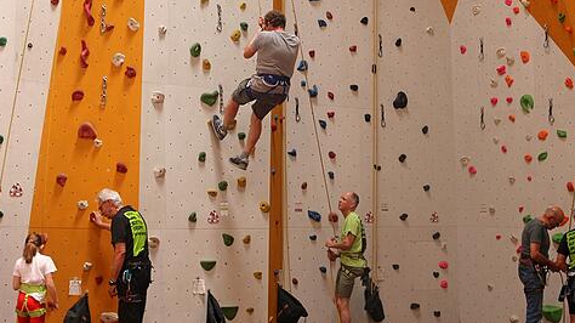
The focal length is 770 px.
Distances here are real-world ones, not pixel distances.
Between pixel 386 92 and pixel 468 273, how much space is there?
239 centimetres

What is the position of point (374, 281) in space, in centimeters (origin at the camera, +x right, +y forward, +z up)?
(100, 880, -138)

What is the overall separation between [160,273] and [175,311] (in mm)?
365

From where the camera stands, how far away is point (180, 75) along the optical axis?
7.15m

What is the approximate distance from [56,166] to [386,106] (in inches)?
153

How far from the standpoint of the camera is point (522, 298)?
27.8 ft

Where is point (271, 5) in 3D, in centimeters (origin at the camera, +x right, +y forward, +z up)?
(-16, 777, 156)

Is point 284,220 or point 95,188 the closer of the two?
point 95,188

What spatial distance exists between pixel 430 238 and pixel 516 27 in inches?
105

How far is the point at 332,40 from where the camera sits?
8.81m

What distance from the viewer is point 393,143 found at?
909 cm

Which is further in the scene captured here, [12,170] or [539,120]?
[539,120]

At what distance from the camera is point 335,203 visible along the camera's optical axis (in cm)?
865

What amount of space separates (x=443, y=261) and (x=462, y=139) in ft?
4.96

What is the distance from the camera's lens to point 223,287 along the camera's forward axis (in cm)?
719

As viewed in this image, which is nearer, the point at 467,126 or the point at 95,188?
the point at 95,188

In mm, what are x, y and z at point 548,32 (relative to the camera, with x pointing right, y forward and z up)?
(2869, 8375, 1418)

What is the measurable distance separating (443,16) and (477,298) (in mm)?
3487

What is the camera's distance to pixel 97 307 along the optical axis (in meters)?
6.84

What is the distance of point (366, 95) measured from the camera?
898 centimetres

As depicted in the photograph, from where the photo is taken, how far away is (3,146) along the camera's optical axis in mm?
7119
